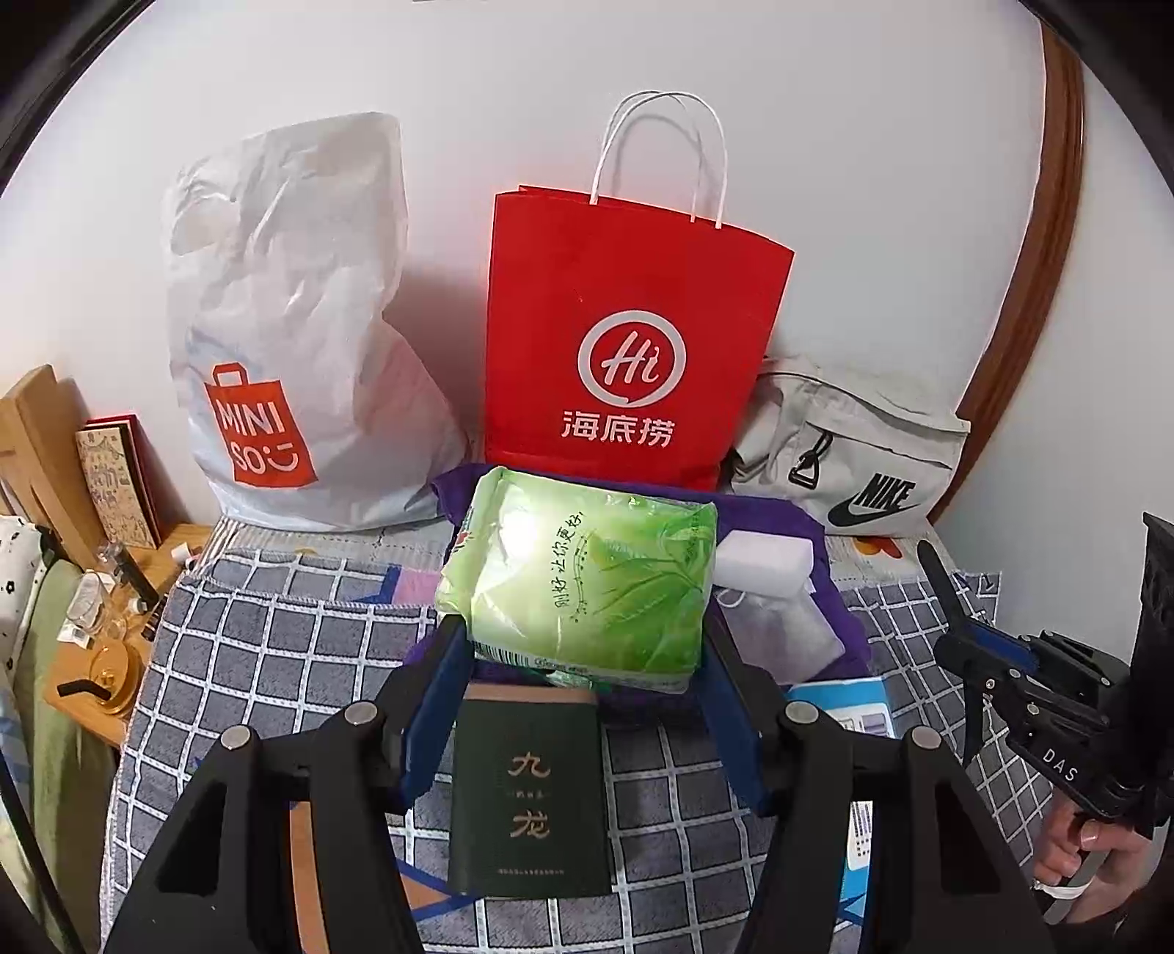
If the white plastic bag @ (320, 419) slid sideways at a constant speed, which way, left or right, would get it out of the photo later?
Right
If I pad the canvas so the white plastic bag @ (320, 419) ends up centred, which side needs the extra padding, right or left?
Left
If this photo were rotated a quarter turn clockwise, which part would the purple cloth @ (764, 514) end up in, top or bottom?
Bottom
